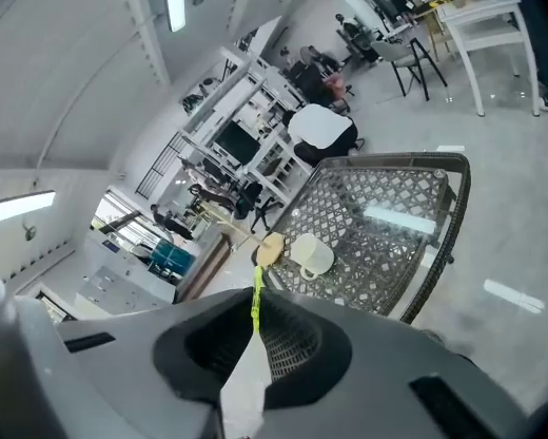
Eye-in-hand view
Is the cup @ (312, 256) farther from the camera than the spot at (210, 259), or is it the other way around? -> I'd go with the spot at (210, 259).
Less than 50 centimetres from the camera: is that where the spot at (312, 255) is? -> yep
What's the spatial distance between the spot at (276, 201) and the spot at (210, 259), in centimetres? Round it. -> Somewhere around 157 centimetres.
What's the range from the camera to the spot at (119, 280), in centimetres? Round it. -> Maybe 197 centimetres.
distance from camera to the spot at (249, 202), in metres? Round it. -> That's 1.89 metres.
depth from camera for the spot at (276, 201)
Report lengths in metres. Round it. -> The camera is 2.38 metres from the spot at (276, 201).
